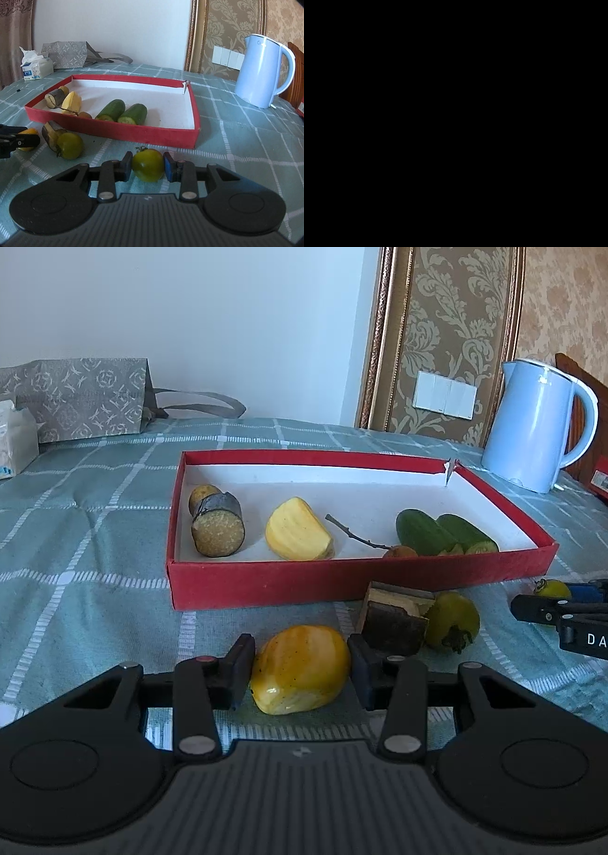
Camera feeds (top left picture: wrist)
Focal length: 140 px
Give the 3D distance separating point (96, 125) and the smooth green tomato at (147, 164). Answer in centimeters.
I'd say 10.4 cm.

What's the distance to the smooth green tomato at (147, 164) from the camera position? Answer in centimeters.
The smooth green tomato at (147, 164) sits about 12.0 cm away.

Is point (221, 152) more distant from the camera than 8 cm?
yes

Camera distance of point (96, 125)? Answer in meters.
Its depth is about 0.188 m.

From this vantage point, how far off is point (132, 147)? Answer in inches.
Depth: 7.4 in.

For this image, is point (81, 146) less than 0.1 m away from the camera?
no

